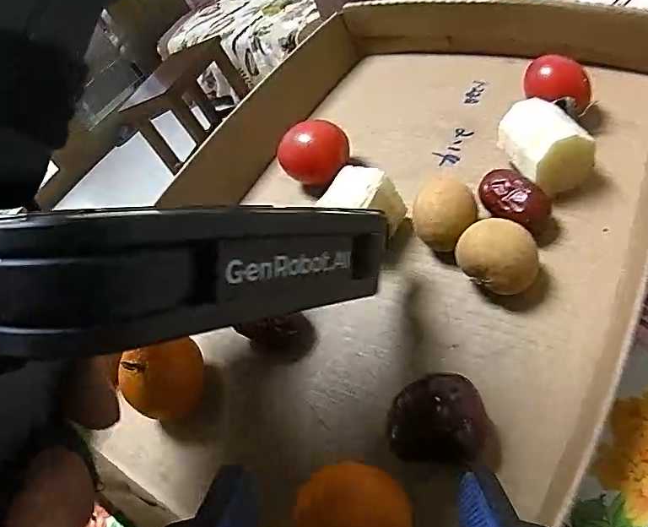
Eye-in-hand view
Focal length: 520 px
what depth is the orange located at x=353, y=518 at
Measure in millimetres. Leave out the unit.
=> 118
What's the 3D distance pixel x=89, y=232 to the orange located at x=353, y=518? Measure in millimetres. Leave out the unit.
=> 94
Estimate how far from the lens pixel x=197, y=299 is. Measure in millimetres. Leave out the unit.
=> 81
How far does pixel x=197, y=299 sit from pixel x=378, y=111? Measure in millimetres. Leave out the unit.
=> 228
